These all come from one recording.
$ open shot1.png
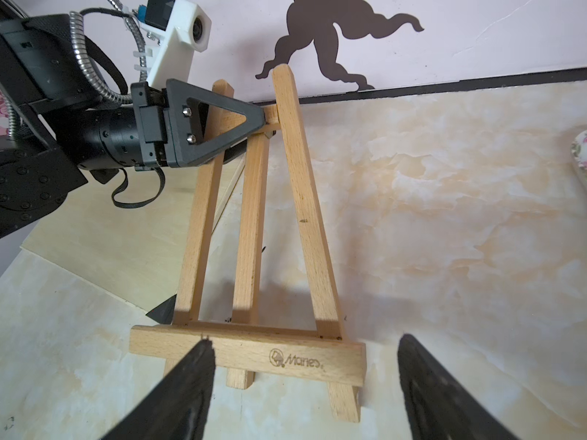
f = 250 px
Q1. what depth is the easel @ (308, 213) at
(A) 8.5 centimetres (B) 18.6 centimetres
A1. (B) 18.6 centimetres

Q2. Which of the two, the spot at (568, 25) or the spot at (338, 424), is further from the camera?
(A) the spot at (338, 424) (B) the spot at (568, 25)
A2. (B) the spot at (568, 25)

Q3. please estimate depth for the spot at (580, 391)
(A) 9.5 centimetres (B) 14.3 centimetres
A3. (B) 14.3 centimetres

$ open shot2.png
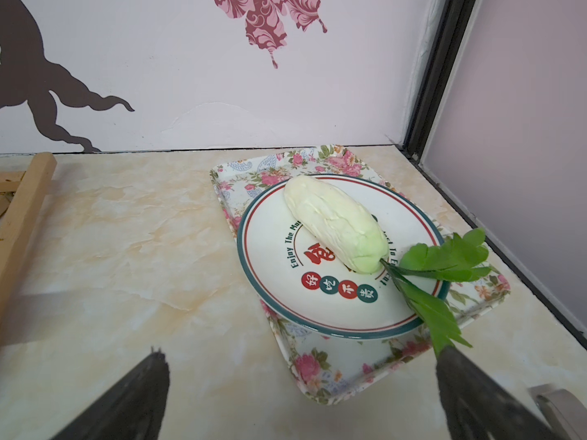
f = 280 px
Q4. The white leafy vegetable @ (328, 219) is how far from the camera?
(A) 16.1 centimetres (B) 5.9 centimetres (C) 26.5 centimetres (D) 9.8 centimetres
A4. (C) 26.5 centimetres

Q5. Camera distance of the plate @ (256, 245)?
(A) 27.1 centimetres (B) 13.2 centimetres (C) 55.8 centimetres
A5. (A) 27.1 centimetres

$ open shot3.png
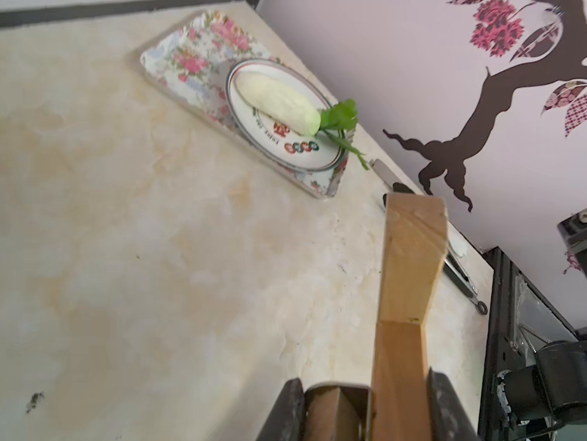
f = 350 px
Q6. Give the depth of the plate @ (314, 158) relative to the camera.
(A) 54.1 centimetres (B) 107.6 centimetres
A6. (A) 54.1 centimetres

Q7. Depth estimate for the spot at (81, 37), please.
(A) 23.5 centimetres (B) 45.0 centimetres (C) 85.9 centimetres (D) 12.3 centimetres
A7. (B) 45.0 centimetres

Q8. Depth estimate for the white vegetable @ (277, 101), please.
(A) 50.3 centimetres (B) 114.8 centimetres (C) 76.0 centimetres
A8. (A) 50.3 centimetres

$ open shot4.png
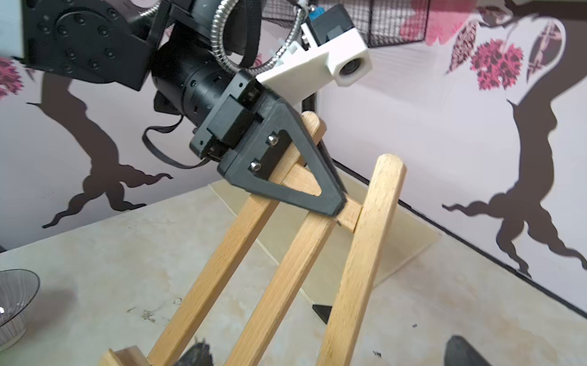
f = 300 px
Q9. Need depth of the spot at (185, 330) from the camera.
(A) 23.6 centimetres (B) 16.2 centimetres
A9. (A) 23.6 centimetres

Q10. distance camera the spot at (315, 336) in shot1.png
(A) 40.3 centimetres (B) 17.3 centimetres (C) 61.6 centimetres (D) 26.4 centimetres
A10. (B) 17.3 centimetres

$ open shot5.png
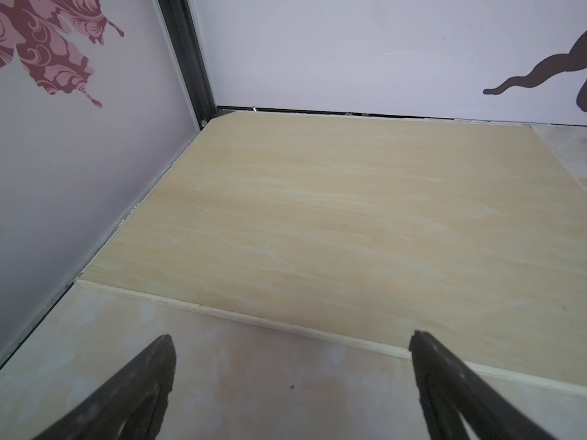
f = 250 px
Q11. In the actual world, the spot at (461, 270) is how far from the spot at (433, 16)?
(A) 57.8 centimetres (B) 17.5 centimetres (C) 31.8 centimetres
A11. (C) 31.8 centimetres

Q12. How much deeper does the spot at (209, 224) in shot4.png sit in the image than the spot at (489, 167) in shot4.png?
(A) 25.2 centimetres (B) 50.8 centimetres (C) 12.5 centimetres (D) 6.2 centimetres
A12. (C) 12.5 centimetres

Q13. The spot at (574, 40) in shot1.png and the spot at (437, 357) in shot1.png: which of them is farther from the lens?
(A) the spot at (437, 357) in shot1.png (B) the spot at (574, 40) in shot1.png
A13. (B) the spot at (574, 40) in shot1.png

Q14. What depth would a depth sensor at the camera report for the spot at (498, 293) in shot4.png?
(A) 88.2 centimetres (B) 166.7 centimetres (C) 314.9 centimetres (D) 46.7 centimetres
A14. (D) 46.7 centimetres

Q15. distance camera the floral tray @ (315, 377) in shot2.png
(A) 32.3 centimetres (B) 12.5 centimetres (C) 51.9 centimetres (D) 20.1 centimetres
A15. (D) 20.1 centimetres

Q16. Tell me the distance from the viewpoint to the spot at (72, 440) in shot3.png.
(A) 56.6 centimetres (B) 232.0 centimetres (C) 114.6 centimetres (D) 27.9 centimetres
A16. (D) 27.9 centimetres

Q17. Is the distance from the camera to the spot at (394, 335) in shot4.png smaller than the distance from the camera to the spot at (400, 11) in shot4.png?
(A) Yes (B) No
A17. (A) Yes

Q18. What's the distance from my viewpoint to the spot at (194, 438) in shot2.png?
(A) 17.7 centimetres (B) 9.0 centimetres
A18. (A) 17.7 centimetres

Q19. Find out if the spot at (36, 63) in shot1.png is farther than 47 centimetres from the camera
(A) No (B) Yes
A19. (A) No

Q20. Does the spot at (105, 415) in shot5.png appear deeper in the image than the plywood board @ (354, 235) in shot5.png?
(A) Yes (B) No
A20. (B) No

